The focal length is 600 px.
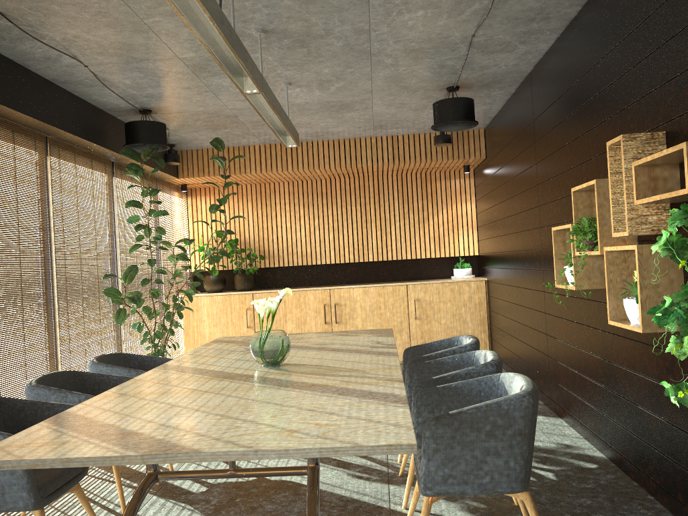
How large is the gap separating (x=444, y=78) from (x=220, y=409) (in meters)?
4.50

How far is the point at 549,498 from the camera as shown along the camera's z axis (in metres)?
3.92

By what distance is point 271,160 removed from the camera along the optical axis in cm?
910

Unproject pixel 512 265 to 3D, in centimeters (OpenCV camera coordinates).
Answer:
(212, 9, 750)

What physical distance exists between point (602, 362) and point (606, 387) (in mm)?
189

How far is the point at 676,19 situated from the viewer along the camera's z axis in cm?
321

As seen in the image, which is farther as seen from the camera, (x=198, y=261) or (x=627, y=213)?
(x=198, y=261)

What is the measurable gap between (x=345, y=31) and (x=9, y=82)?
2820 millimetres

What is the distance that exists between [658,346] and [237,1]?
11.7 ft

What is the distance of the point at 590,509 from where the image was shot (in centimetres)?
372

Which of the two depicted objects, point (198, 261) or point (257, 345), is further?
point (198, 261)

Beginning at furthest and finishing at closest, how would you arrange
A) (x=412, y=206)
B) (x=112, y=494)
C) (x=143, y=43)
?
(x=412, y=206), (x=143, y=43), (x=112, y=494)

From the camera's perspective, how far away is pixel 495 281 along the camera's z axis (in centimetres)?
865

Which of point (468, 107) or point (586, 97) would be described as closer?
point (586, 97)

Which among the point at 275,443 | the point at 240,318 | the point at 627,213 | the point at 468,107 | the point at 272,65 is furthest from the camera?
the point at 240,318

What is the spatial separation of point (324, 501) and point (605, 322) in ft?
8.02

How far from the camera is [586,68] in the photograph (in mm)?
4564

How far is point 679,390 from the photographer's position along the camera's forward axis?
200cm

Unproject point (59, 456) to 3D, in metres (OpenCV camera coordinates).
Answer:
(-1.12, 0.78, 2.35)

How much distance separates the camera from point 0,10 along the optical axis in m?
4.09

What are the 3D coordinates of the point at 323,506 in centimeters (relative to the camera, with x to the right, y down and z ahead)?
(-14, 167, 402)

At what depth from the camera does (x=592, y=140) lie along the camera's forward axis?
179 inches

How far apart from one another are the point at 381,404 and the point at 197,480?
2413 millimetres
